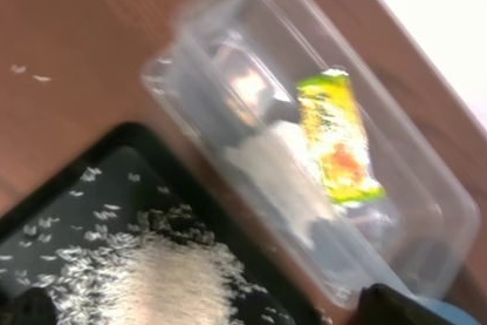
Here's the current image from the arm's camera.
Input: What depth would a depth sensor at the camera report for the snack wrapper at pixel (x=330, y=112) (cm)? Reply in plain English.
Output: The depth is 37.0 centimeters.
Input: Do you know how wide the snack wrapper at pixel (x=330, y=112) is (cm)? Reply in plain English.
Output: I'd say 5.5 centimeters.
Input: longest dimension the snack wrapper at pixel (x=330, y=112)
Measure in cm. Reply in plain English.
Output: Probably 13.2 centimeters.
